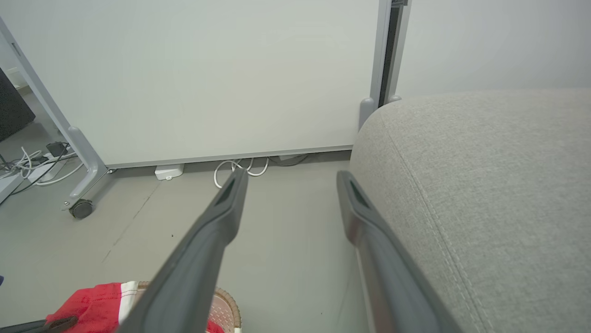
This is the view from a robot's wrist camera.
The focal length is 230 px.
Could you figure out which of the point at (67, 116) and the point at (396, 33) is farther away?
The point at (67, 116) is farther.
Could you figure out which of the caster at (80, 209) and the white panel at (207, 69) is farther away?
The caster is farther.
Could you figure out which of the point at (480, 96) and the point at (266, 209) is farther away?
The point at (266, 209) is farther.
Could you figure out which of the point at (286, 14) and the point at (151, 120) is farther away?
The point at (151, 120) is farther.
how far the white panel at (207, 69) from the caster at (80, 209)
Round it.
Close to 63 cm.
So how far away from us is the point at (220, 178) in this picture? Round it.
Roughly 81 cm from the viewpoint.
